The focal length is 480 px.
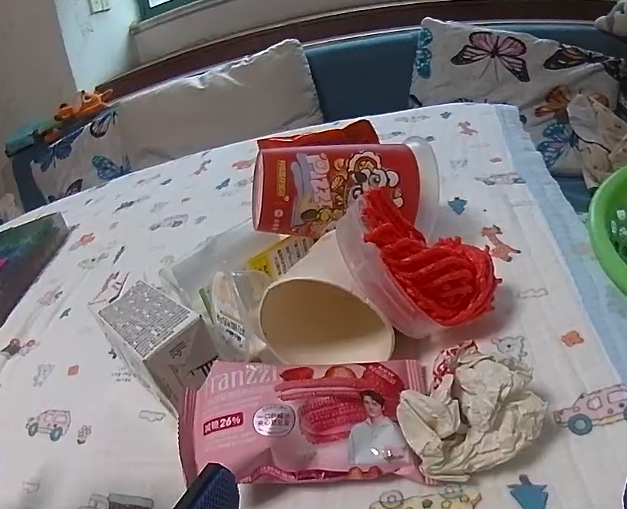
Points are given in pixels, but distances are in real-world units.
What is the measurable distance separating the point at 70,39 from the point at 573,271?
1913 millimetres

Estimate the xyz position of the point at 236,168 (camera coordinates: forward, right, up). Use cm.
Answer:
(64.4, -10.7, 11.7)

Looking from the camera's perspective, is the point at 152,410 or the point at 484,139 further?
the point at 484,139

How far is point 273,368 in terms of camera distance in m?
0.23

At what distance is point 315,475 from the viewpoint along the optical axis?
8.07 inches

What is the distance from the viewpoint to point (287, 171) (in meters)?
0.30

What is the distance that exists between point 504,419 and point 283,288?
0.422ft

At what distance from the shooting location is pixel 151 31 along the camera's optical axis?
2007 mm

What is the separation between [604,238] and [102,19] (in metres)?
2.14

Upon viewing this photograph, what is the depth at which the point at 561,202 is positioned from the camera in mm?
379

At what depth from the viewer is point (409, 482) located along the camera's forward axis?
0.669 ft

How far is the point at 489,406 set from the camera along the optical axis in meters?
0.18

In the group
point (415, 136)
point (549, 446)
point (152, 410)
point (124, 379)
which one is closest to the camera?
point (549, 446)

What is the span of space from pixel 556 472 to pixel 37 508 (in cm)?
31.5

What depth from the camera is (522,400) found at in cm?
18.5

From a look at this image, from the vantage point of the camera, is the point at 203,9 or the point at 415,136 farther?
the point at 203,9

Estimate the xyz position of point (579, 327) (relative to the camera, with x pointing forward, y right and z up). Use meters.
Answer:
(0.254, 0.159, -0.041)

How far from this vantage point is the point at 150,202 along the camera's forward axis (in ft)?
2.09

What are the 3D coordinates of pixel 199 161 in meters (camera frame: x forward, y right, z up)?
(0.732, -0.183, 0.148)

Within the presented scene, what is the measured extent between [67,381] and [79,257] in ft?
0.83

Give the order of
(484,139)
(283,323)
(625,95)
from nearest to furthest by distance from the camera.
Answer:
1. (283,323)
2. (484,139)
3. (625,95)

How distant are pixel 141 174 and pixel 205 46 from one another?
115.7cm
